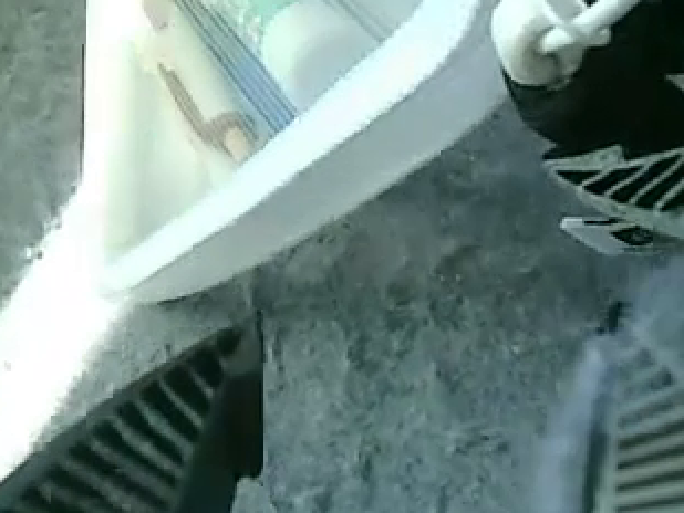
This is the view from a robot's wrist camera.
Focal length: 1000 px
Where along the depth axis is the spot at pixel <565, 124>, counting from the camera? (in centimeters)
Close to 15.8 cm.

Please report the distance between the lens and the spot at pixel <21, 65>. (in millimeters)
Roughly 359 mm from the viewpoint.

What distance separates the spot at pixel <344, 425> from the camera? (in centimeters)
Roughly 27.9 cm.

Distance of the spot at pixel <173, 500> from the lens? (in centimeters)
10.1 cm or so.

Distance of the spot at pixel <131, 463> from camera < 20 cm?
Yes.

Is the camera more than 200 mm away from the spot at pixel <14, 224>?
Yes.

